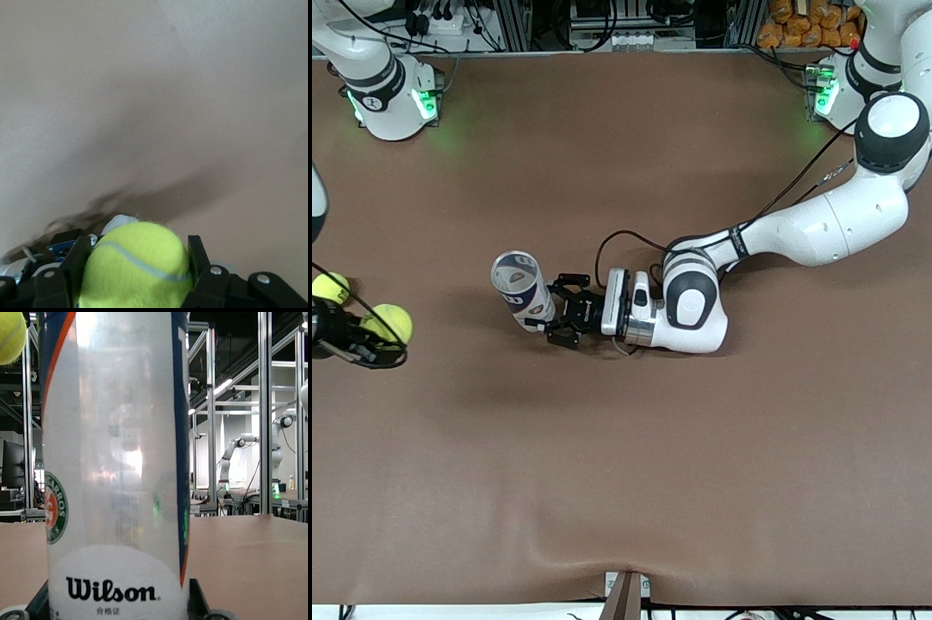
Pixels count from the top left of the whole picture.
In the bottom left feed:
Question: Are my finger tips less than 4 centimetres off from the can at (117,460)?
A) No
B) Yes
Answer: A

